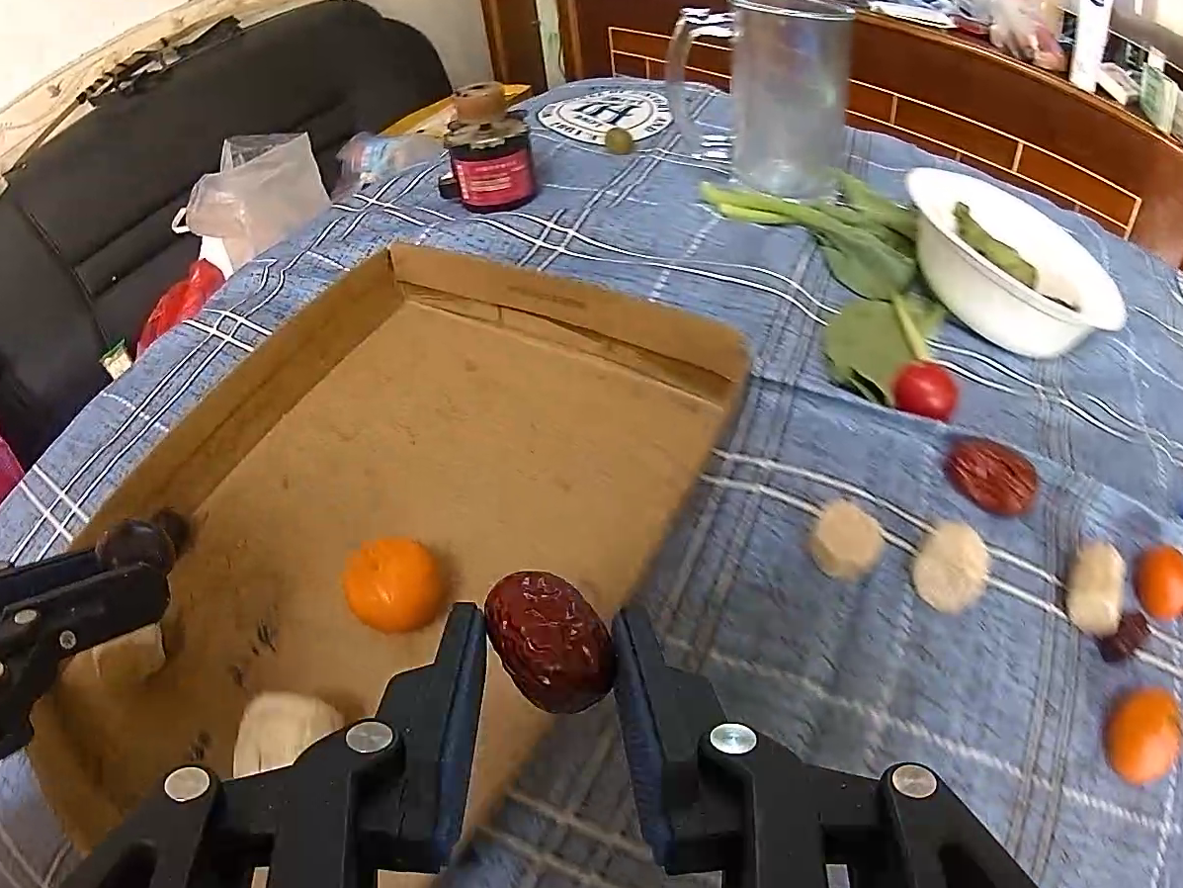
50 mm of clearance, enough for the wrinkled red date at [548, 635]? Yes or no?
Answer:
yes
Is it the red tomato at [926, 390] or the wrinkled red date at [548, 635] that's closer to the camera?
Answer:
The wrinkled red date, I think.
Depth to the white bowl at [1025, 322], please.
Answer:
It's roughly 233 mm from the lens.
